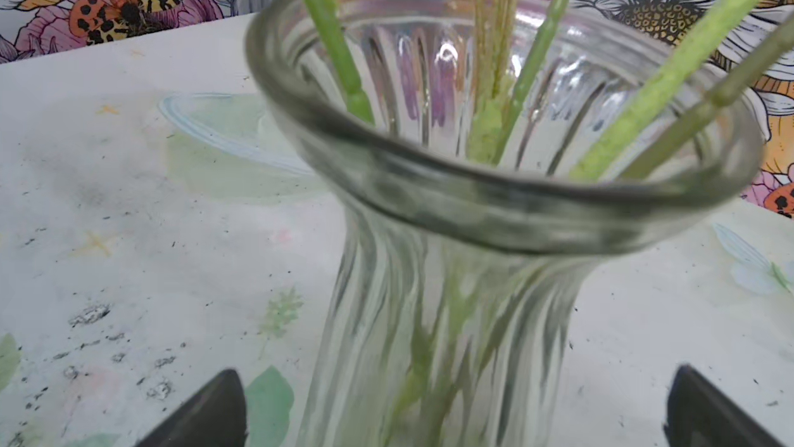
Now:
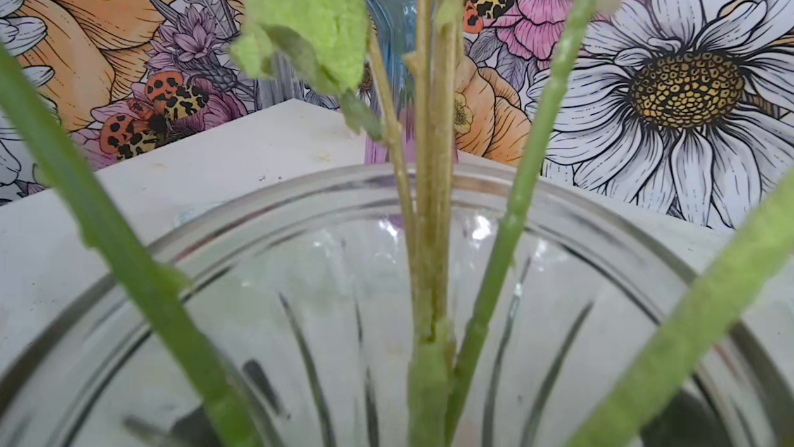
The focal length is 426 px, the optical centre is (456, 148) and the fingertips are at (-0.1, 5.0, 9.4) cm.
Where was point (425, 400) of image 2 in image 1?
[483, 143]
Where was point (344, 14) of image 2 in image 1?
out of view
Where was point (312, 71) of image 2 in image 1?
out of view
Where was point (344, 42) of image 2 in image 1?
out of view
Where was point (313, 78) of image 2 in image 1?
out of view
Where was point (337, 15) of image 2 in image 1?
out of view
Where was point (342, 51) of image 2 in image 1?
out of view
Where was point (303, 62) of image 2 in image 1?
out of view
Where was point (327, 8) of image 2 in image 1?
out of view
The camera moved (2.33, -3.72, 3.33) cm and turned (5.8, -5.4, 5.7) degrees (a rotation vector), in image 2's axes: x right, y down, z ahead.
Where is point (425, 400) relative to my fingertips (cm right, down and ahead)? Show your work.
In image 1: (483, 143)
Lens distortion: small, but non-square pixels can throw off triangulation
Depth by eye ~ 8.3 cm
Right of the camera ~ -0.6 cm
Down from the camera ~ 4.6 cm
Offset = (right, down, depth) - fingertips = (-0.6, 4.6, 8.3) - (-0.1, 5.0, 9.4) = (-0.5, -0.4, -1.1) cm
Between the fingers? yes
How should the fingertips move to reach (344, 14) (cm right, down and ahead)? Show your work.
In image 1: out of view, so can't triangulate
Depth by eye ~ 9.2 cm
Right of the camera ~ -2.4 cm
Down from the camera ~ -2.7 cm
Offset = (right, down, depth) - fingertips = (-2.4, -2.7, 9.2) - (-0.1, 5.0, 9.4) = (-2.3, -7.7, -0.2) cm
Between the fingers? no
